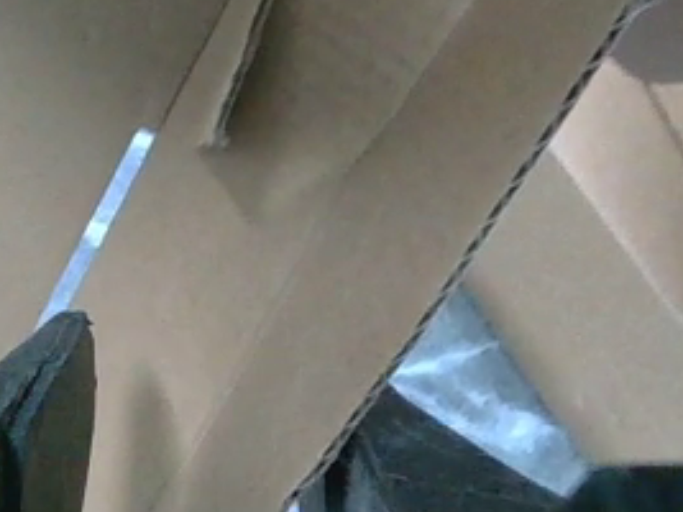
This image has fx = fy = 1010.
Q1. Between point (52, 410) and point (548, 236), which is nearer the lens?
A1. Point (52, 410).

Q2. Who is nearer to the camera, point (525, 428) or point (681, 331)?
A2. Point (681, 331).

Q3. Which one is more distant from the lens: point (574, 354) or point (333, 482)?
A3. Point (574, 354).

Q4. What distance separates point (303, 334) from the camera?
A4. 12.1cm.

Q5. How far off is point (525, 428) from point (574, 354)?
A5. 3.0cm.

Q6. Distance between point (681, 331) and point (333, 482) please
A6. 20.0cm.

